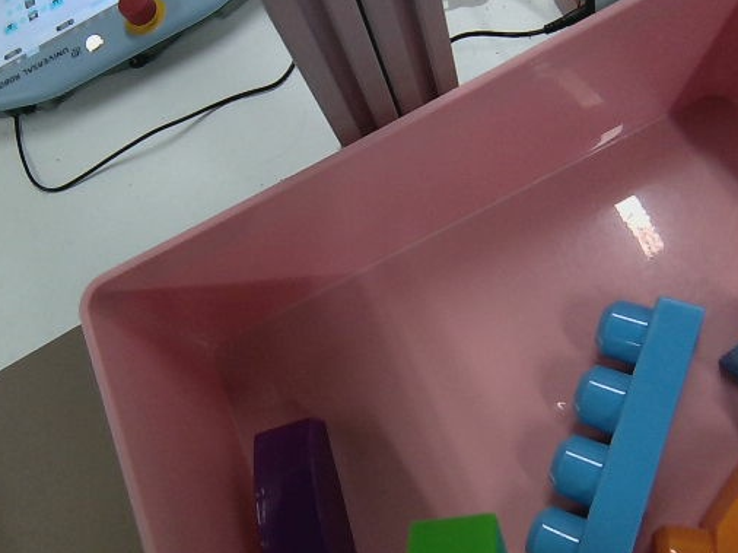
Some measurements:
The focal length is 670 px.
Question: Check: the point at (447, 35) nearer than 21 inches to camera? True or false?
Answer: true

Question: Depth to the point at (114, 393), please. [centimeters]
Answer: Somewhere near 26.5 centimeters.

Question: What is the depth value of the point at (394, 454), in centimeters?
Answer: Close to 32.9 centimeters.

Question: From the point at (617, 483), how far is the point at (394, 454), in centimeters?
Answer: About 10.4 centimeters.

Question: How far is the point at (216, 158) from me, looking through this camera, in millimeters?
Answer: I'd say 545 millimeters.

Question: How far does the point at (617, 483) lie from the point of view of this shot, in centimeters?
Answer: Depth: 27.4 centimeters.

